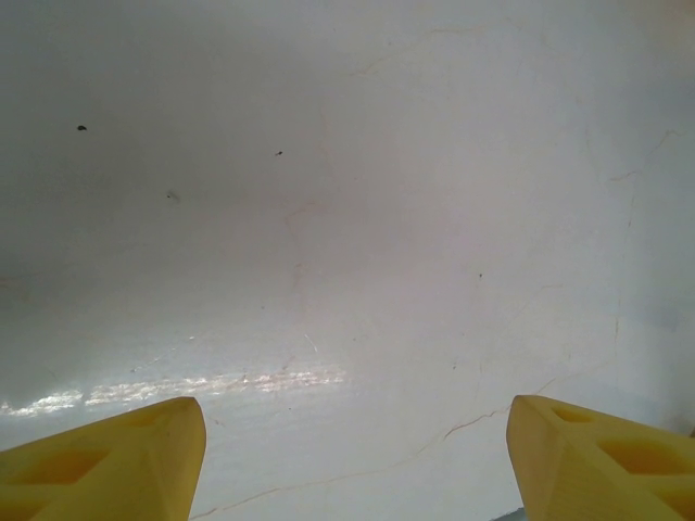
the point at (50, 52) z-depth (centimetres) = 11.0
3D distance between the point at (531, 486) and the point at (430, 337) (centimetres) = 11.9
distance from camera to the point at (280, 409) (centimetres) = 16.4
farther item, the point at (531, 486) vs the point at (343, 481) = point at (343, 481)
depth of the point at (407, 460) (centimetres) = 20.7
the point at (430, 337) depth value (centimetres) = 20.2
the point at (273, 89) distance to camera (centimetres) = 14.4
Euclidean distance the point at (273, 89) to the point at (280, 409) (centimetres) = 11.7
